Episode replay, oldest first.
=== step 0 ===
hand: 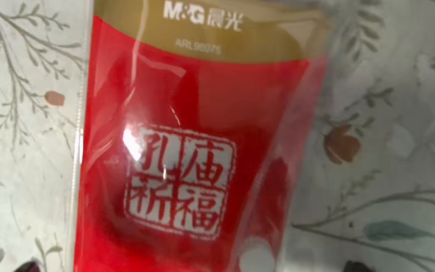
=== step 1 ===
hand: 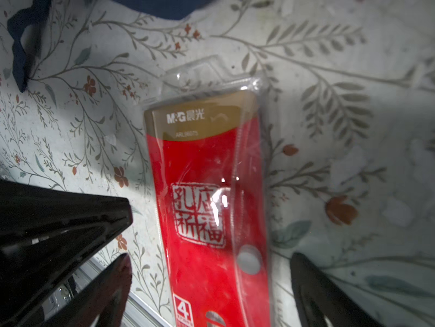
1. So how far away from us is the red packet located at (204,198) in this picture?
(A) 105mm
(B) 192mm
(A)
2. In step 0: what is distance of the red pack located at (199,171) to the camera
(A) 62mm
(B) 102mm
(B)
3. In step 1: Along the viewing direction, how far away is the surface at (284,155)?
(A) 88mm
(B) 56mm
(A)
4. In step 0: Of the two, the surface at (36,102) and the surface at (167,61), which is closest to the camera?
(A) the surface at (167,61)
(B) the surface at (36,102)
(A)
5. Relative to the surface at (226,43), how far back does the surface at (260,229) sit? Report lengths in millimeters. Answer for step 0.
23mm
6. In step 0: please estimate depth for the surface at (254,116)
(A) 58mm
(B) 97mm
(B)
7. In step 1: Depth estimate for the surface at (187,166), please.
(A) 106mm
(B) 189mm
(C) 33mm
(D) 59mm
(A)
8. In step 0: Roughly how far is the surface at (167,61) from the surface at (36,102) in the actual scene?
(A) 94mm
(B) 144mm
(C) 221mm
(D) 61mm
(D)
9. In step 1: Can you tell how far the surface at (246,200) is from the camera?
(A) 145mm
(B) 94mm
(B)
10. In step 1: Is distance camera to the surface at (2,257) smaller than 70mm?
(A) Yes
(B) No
(B)
